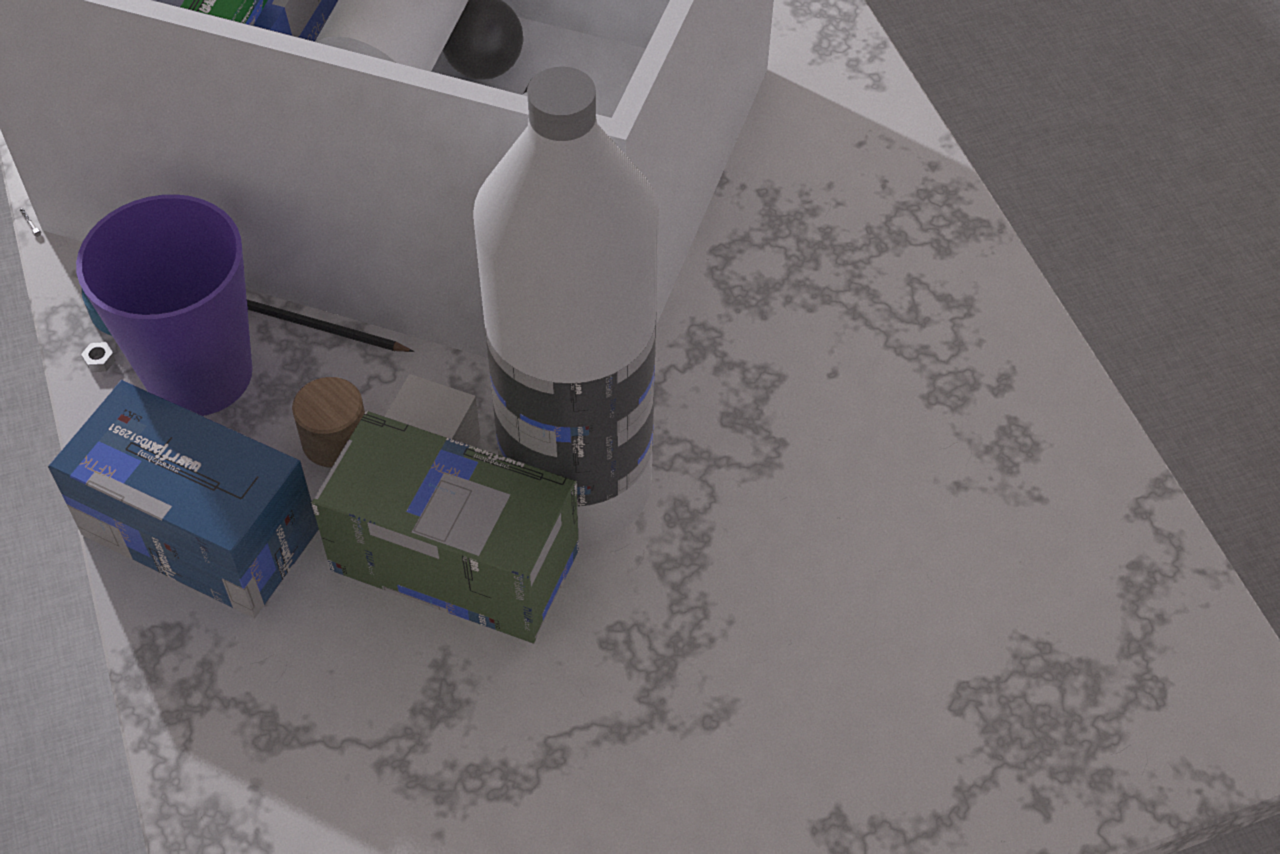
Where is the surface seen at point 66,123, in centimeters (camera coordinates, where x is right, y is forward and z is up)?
(-33.7, 101.0, 17.8)

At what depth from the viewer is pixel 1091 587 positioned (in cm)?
96.8

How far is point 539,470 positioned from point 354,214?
193mm

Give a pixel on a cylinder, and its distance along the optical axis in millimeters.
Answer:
(326,417), 984 millimeters

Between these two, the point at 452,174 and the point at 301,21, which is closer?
the point at 452,174

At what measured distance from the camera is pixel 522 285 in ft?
2.62

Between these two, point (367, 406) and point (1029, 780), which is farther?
point (367, 406)

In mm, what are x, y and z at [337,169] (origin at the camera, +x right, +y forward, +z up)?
(-169, 958, 143)

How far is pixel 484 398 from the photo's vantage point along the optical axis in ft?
3.41

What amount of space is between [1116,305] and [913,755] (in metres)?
1.50

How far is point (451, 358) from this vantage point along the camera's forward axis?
1.06m

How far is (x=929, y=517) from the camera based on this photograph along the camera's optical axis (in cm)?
99.4

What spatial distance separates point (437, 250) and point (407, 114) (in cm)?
10.6

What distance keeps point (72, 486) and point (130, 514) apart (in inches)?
1.50

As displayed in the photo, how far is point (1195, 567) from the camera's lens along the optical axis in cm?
97.6

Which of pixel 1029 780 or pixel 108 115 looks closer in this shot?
pixel 1029 780

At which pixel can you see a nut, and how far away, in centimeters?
(97,351), 105.2 centimeters

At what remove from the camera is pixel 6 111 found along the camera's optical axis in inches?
40.18

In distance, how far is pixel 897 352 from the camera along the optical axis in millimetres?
1062
